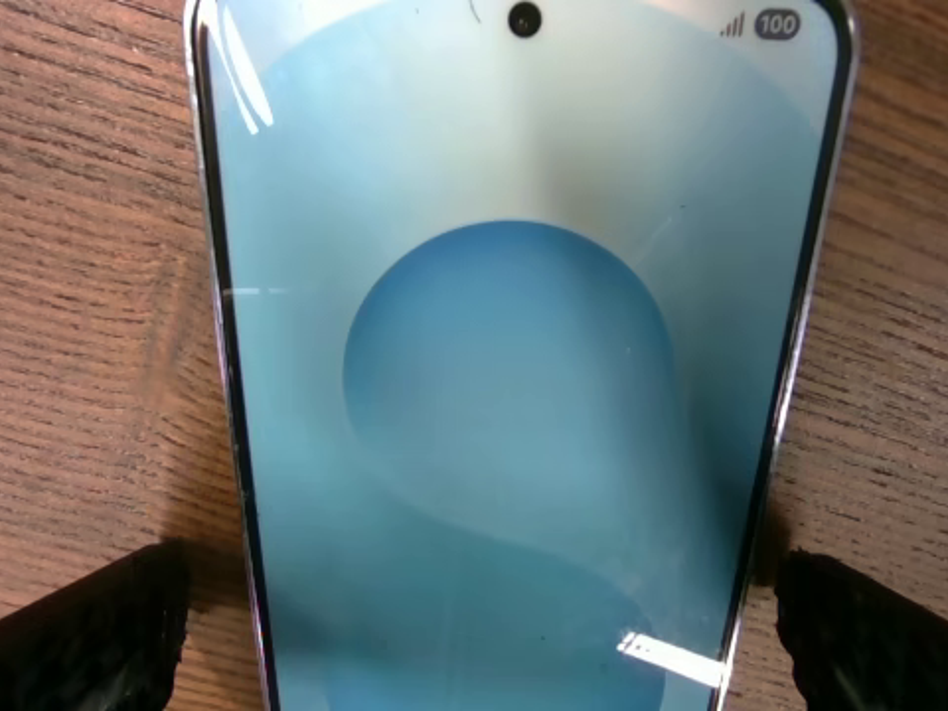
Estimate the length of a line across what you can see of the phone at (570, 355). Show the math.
Actual size ~ 7.5 cm
Opposite edges: (222, 355), (796, 355)
Apparent size = 796 - 222 = 574 px
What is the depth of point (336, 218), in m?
0.074
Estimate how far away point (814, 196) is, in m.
0.077
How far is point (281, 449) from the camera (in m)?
0.084
